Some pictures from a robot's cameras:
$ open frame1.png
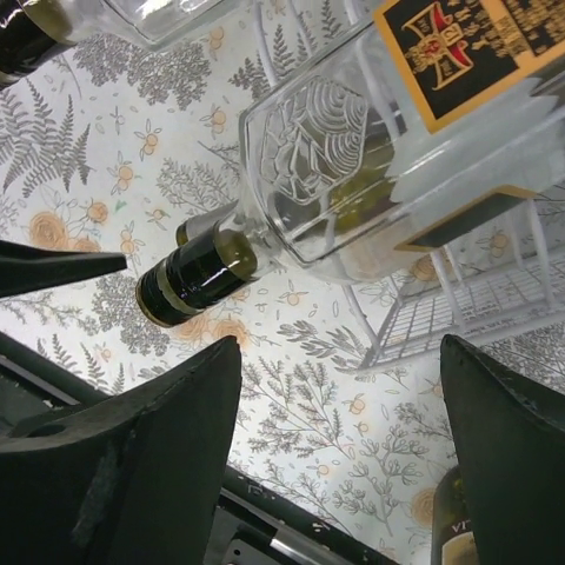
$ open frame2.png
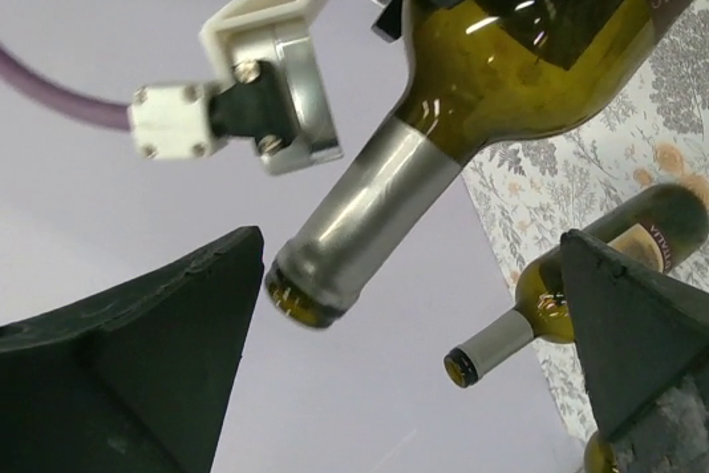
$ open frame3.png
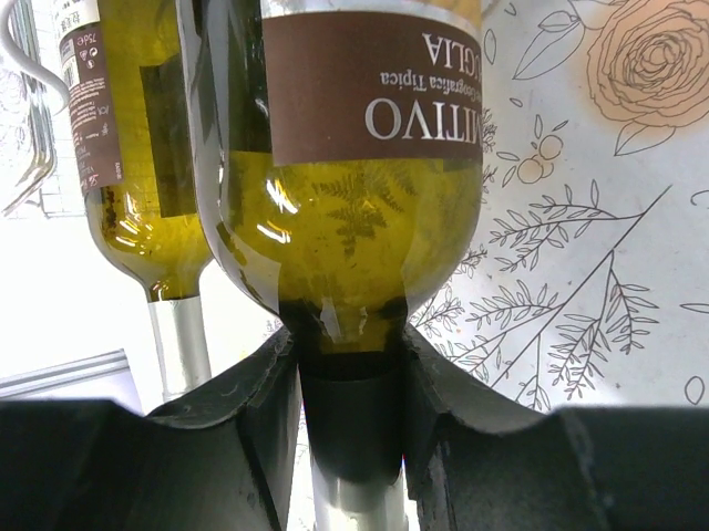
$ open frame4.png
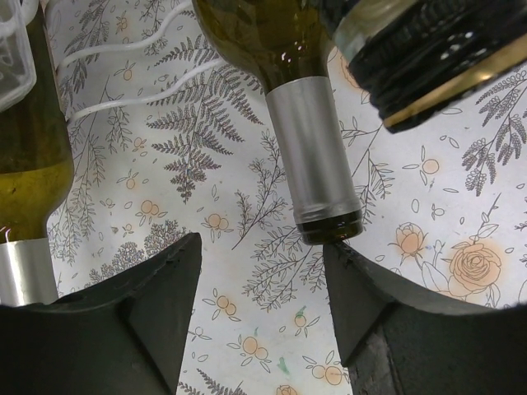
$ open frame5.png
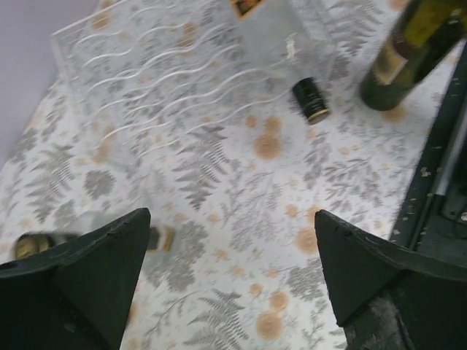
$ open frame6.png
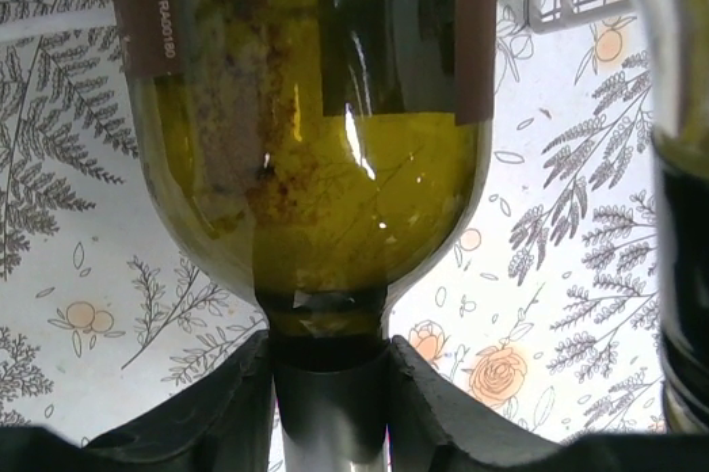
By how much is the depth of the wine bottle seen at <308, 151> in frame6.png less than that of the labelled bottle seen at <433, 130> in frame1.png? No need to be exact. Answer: 4cm
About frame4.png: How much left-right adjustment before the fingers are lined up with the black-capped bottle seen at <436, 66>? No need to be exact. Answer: 3cm to the right
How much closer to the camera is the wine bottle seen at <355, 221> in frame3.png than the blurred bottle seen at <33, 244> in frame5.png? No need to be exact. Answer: 13cm
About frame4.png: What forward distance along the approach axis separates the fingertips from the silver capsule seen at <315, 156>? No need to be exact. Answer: Approx. 2cm
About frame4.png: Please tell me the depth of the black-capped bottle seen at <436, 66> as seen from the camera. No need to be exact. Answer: Approx. 5cm
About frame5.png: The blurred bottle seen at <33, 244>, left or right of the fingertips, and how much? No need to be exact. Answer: 16cm to the left
